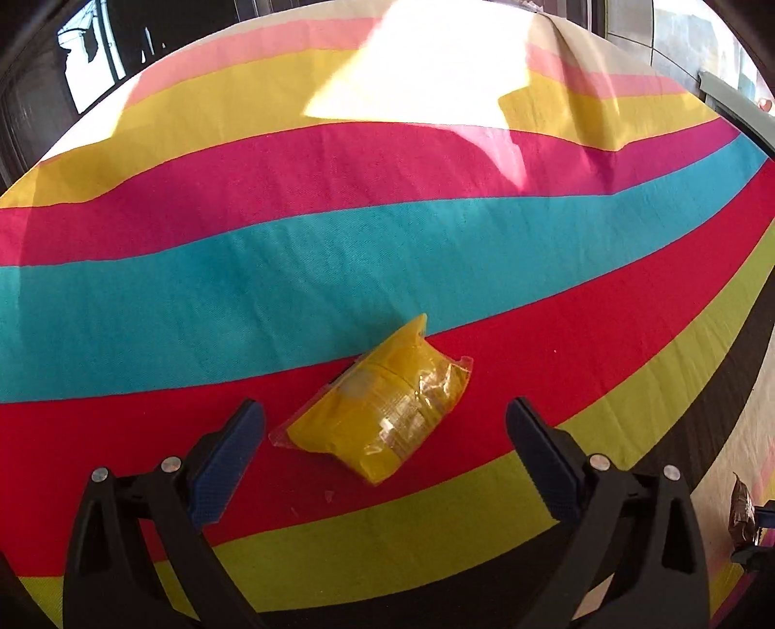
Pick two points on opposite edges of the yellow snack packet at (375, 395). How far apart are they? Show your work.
Physical span ≈ 3.6 cm
Opposite edges: (348, 368), (422, 442)
Apparent span = √((422 − 348)² + (442 − 368)²) = 105 px
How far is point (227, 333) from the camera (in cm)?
11.2
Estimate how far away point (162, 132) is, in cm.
8.8
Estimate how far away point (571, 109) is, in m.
0.142
